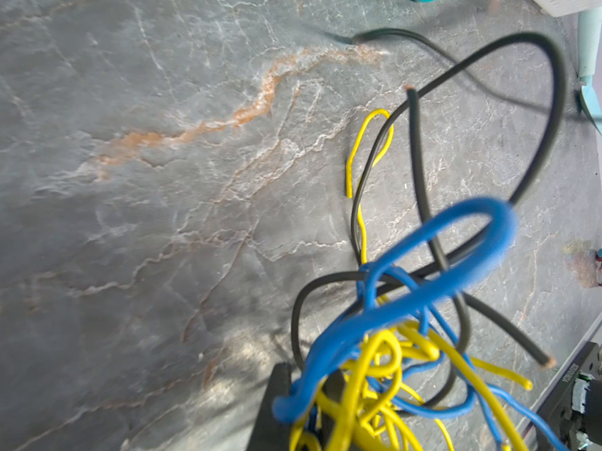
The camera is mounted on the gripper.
If you measured straight from point <224, 343> to point <269, 251> with a ruler, what would you get? A rough figure will do. Just about 4 centimetres.
depth of point <343, 433>
A rough figure will do. Roughly 6 centimetres from the viewpoint.
Please verify whether the lens is less than 3 centimetres from point <12, 178>. Write 1 for yes and 0 for no. 0
Based on this photo, what's the distance between point <164, 424> and point <190, 36>? A rough figure will do. Looks like 14 centimetres.
